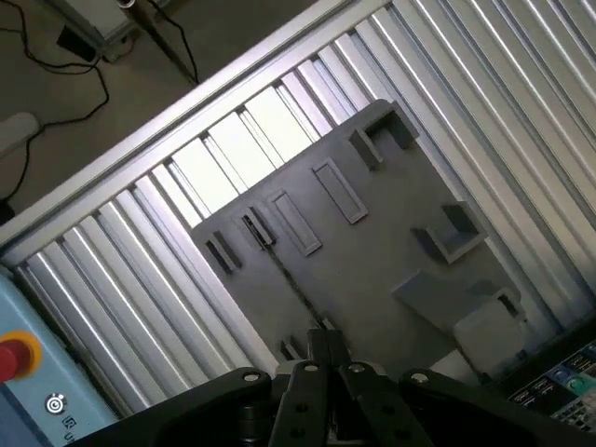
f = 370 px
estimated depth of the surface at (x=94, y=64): 46 inches
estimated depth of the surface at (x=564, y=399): 11 inches
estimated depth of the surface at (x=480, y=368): 7 inches
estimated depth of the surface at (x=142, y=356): 13 inches
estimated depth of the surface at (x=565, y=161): 13 inches
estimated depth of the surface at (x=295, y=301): 12 inches
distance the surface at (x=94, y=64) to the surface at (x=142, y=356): 46 inches
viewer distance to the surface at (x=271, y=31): 44 inches
